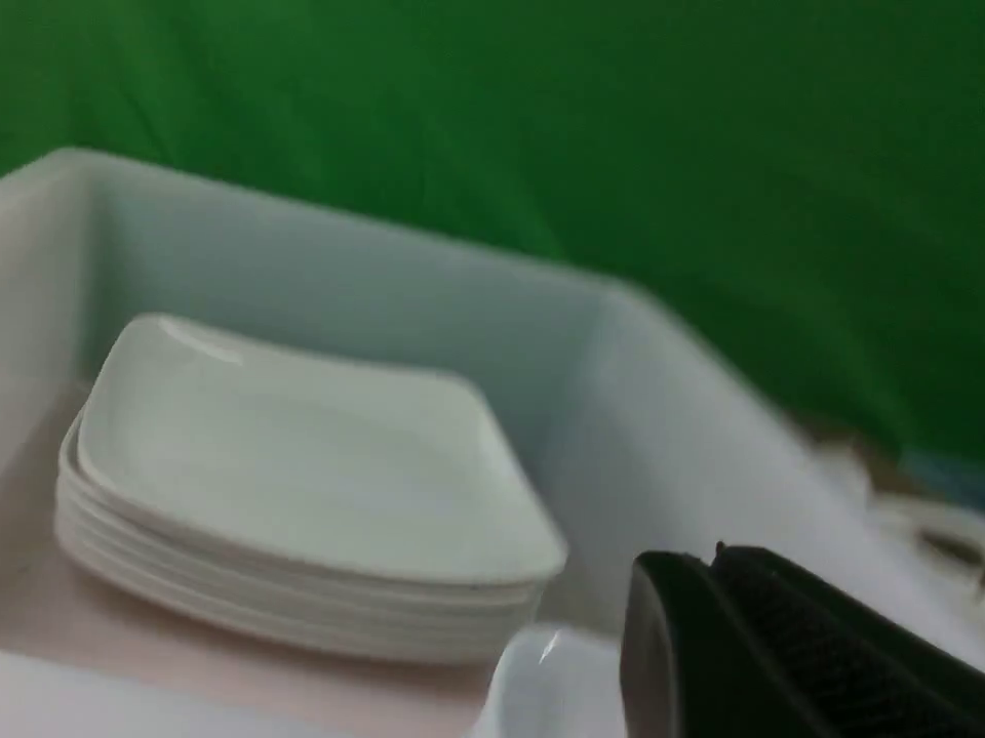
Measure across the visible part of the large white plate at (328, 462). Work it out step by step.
Actual size ≈ 22.9 cm
Edge pixels: (87, 409), (540, 503)
Size in the image = sqrt((540 - 87)^2 + (503 - 409)^2) = 463 px
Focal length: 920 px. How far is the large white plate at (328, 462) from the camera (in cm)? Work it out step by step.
Distance from the camera = focal length * actual size / size in the image = 920 * 22.9 / 463 = 45.5 cm
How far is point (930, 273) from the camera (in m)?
0.657
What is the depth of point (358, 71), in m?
0.602
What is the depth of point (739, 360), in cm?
67.9
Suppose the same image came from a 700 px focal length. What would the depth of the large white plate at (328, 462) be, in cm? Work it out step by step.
Distance from the camera = focal length * actual size / size in the image = 700 * 22.9 / 463 = 34.6 cm
